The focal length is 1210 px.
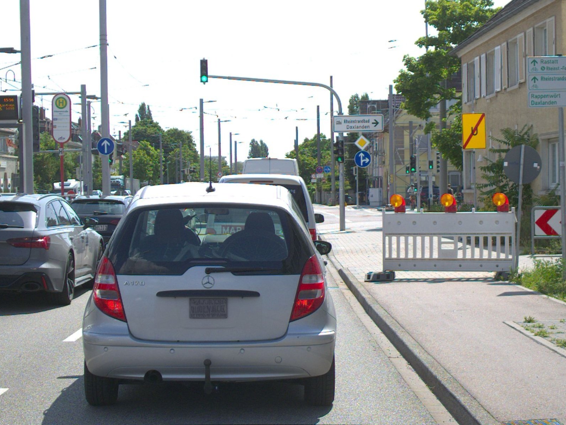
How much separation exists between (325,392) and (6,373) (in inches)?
128

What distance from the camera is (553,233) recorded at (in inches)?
950

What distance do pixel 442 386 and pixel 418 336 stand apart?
9.11 ft

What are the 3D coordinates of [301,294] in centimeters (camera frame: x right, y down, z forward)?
(12, 53, 790)

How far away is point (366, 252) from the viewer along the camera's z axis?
1132 inches

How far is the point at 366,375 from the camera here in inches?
401

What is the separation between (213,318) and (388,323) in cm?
611

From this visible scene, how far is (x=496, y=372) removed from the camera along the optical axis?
958 cm

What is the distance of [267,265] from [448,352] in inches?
130

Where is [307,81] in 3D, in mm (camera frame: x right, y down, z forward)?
(874, -4633, 43323)

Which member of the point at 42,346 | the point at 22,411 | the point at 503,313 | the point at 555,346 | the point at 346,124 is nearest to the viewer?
the point at 22,411

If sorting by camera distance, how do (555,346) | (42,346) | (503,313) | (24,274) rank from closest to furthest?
(555,346)
(42,346)
(503,313)
(24,274)

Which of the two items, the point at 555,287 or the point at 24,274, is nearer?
the point at 24,274

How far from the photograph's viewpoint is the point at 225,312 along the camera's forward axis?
7.86 m

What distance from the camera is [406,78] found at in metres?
46.5

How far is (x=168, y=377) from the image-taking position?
7797 mm

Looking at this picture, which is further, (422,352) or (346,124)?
(346,124)

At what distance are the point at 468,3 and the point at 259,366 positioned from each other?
38.3 metres

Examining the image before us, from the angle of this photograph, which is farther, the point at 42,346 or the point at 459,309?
the point at 459,309

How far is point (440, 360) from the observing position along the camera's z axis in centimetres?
1034

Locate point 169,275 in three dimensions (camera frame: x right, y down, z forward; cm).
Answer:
(-74, 41, 794)

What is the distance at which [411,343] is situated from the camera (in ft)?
37.7

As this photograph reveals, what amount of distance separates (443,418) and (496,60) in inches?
1208
